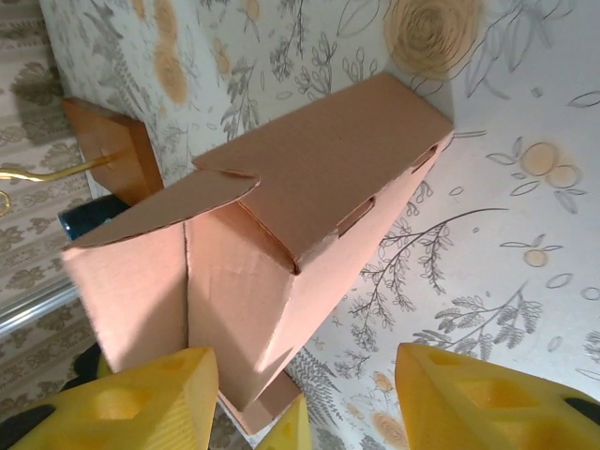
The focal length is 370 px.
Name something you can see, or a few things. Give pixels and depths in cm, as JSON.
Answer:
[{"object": "box", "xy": [338, 178], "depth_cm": 11.1}]

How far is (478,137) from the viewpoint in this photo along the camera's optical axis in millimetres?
145

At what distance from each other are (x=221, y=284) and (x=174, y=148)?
261 mm

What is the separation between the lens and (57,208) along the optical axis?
68.0 centimetres

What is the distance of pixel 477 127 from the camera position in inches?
5.64

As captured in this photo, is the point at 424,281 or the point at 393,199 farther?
the point at 424,281

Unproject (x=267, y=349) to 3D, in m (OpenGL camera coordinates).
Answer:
(-0.012, -0.043, -0.127)

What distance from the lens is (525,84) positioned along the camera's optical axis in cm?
12.6

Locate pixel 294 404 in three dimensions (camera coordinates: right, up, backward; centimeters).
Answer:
(-0.4, -8.8, -17.8)

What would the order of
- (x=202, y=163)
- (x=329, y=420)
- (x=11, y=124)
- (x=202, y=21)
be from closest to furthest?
1. (x=202, y=163)
2. (x=202, y=21)
3. (x=329, y=420)
4. (x=11, y=124)

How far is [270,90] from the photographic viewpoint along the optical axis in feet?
0.71

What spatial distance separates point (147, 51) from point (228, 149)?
24.8 cm

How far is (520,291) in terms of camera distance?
16.2 centimetres

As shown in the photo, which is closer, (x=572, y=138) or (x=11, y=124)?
(x=572, y=138)

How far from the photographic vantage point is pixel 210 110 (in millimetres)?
271

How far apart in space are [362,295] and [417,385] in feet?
0.54

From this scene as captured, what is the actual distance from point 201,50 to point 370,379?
27.0 centimetres

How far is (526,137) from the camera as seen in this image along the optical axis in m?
0.13
